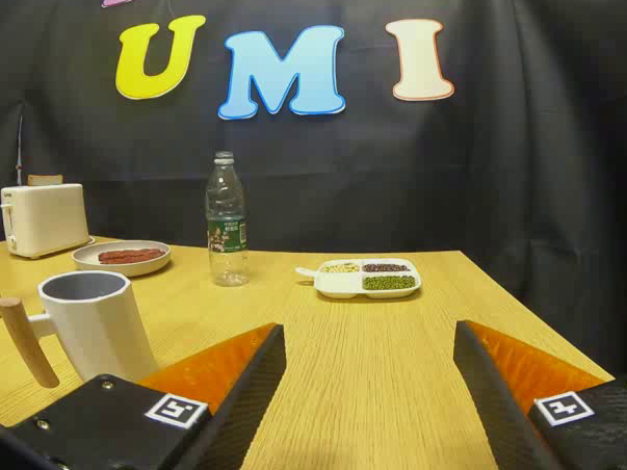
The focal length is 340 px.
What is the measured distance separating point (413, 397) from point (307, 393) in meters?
0.086

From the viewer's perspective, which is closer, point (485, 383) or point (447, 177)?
point (485, 383)

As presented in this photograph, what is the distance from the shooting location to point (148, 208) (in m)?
0.845

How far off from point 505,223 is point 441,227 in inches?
6.16

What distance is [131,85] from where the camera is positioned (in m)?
0.807

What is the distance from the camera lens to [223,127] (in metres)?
0.800

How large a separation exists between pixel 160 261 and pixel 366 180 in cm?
49.7

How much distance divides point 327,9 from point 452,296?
0.862 m

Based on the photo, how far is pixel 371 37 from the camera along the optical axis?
0.727 meters

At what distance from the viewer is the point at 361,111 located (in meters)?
0.759

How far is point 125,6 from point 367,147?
1.021 m

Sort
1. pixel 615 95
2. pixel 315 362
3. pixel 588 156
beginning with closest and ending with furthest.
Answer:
pixel 315 362 < pixel 615 95 < pixel 588 156

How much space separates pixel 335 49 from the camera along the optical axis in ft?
2.443

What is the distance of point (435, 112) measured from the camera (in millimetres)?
731

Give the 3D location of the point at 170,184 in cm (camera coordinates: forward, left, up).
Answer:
(83.0, 38.0, 13.7)

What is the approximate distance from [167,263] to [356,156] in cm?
50.6

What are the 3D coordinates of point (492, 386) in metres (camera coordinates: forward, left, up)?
(0.090, -0.054, -0.059)

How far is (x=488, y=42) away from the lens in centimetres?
64.5

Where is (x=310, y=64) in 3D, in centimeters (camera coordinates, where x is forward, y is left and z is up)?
(75.7, 2.4, 48.2)

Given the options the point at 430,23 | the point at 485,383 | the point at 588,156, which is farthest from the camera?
the point at 430,23

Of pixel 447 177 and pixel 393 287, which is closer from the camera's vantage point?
pixel 393 287

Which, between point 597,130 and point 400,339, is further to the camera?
point 597,130

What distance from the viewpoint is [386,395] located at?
25.0cm
